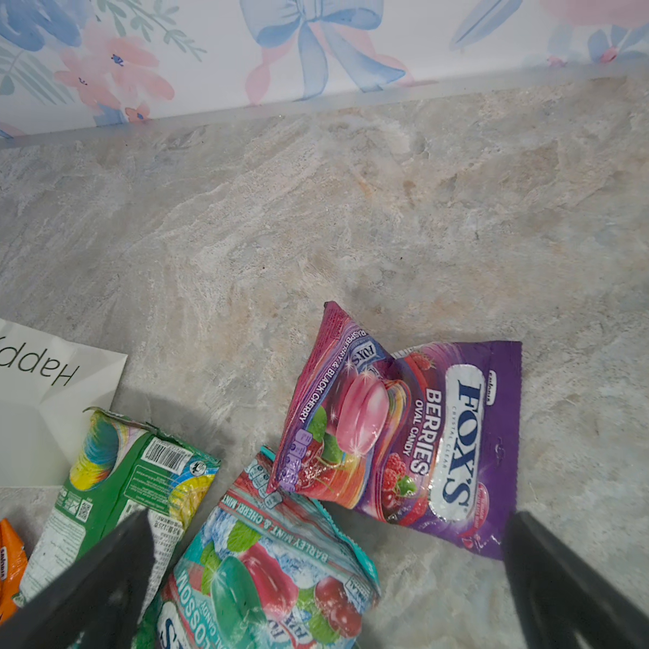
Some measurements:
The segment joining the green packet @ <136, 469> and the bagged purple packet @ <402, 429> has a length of 200 millimetres.
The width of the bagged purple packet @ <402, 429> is 158 millimetres.
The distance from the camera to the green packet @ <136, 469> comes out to 274 millimetres.
